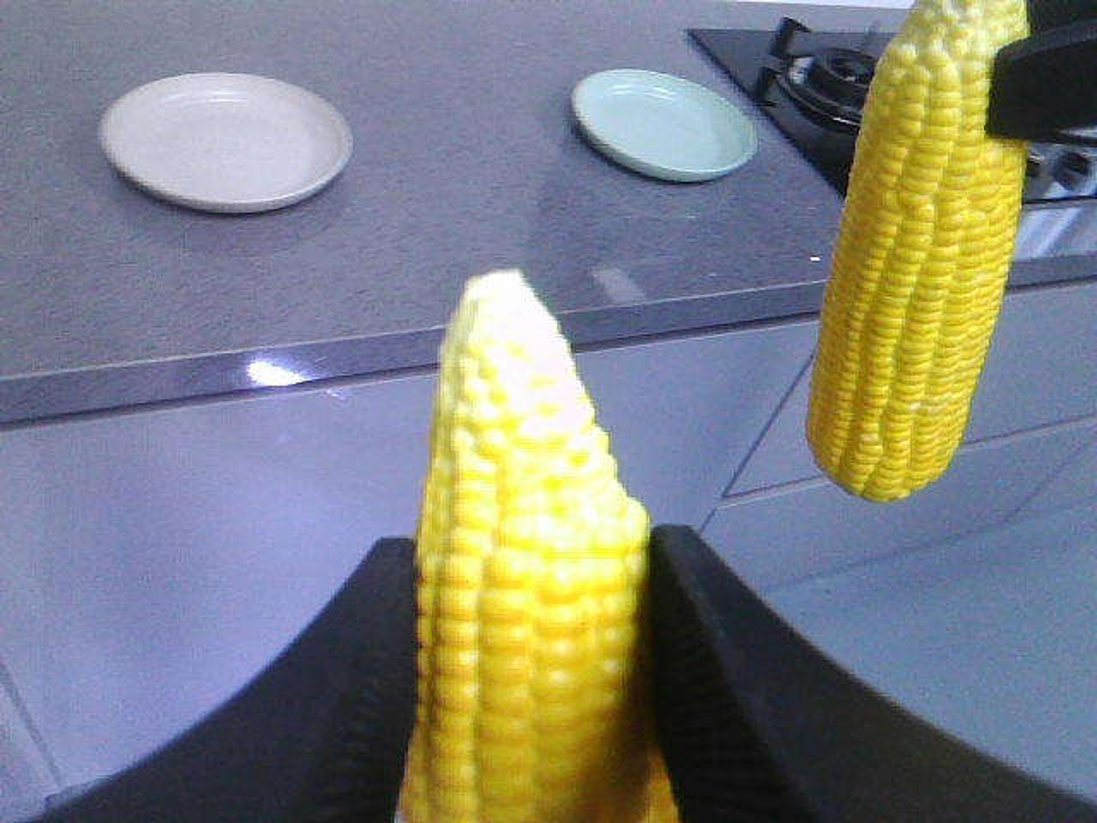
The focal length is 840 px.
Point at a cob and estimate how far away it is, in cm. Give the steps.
Position in the image: (928, 232)
Edges: (841, 227), (1010, 263)
Span in pixels = sqrt((1010 - 841)**2 + (263 - 227)**2) = 173 px
True span ~ 5.0 cm
Depth = focal length * true span / span in pixels = 840 * 5.0 / 173 = 24.3 cm
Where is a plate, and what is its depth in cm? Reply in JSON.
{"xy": [237, 144], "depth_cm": 76.0}
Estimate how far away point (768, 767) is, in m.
0.07
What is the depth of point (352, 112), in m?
0.84
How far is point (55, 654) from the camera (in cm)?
84.7
